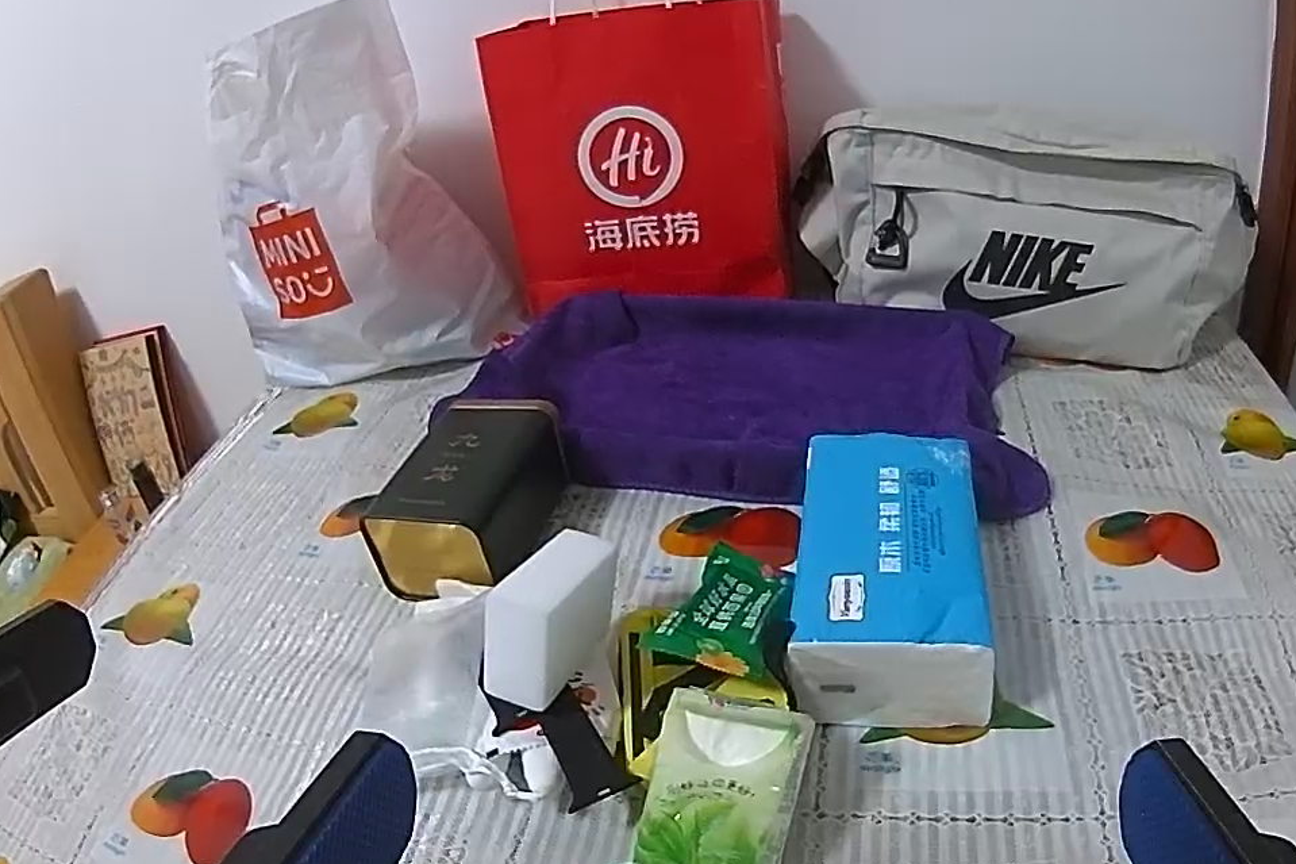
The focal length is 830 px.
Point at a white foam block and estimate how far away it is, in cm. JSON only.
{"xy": [552, 610], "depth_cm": 32.4}
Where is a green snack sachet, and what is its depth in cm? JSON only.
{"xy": [718, 629], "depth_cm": 37.4}
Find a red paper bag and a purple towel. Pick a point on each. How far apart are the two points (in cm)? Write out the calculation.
Red paper bag: pixel (642, 141), depth ≈ 60.6 cm
Purple towel: pixel (702, 396), depth ≈ 60.3 cm
Gap in the image plane ≈ 21.3 cm
Depth gap = 60.6 - 60.3 = 0.3 cm
Straight-line distance = √(gap in the image plane² + depth gap²) = √(21.3² + 0.3²) = 21.3 cm
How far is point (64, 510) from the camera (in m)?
0.850
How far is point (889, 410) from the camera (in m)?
0.569
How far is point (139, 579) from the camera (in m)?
0.472
